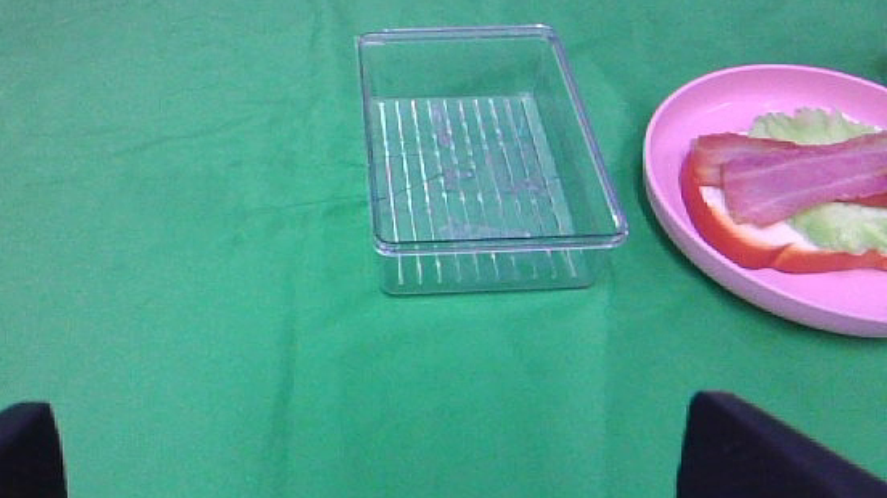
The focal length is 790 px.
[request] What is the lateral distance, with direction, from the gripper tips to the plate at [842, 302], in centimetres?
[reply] right 26.2 cm
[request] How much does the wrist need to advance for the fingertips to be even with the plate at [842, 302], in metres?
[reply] about 0.291 m
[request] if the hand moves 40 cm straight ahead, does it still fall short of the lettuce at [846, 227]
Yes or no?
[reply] no
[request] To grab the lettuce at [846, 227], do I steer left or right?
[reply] right
